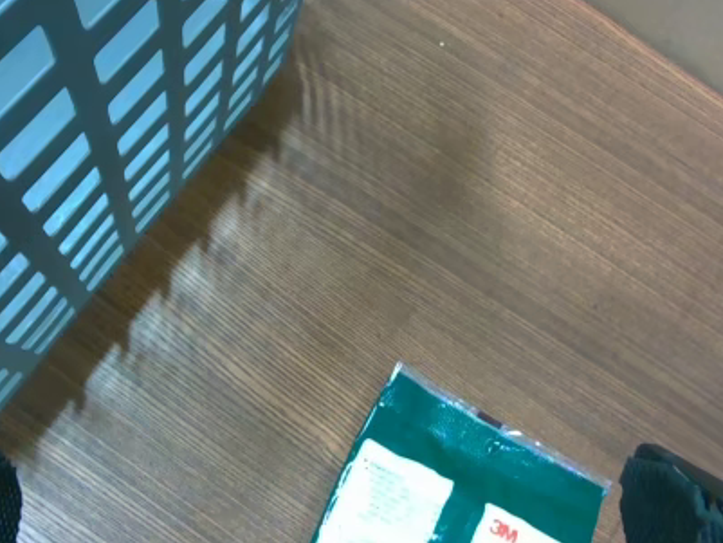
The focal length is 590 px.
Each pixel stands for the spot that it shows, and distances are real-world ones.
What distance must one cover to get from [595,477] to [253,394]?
0.659ft

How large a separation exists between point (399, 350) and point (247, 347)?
87 mm

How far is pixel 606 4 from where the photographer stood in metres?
0.455

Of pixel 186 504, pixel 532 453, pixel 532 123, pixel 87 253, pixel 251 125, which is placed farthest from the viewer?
pixel 532 123

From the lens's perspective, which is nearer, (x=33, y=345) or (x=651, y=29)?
(x=33, y=345)

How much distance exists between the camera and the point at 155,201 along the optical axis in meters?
0.277

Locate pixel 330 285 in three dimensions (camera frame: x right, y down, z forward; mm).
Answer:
(-19, 9, 347)

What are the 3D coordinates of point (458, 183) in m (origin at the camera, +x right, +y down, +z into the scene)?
(0.063, -0.057, 0.386)

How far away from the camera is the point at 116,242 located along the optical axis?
10.21 inches

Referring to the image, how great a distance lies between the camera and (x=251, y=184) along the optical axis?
14.07 inches

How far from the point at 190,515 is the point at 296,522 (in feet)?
0.180

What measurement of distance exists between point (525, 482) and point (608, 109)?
10.60 inches

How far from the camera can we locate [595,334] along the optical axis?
0.370 m

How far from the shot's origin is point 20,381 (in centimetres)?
25.6

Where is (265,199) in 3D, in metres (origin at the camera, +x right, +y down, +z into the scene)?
(-0.059, -0.044, 0.356)

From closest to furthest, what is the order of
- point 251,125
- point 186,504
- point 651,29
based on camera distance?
point 186,504, point 251,125, point 651,29

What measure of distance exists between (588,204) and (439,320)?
0.137m

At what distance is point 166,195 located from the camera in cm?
29.1

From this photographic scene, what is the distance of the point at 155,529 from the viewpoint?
0.945 feet

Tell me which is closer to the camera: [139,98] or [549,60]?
[139,98]

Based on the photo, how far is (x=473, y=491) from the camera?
311 mm

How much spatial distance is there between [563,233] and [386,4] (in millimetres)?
205
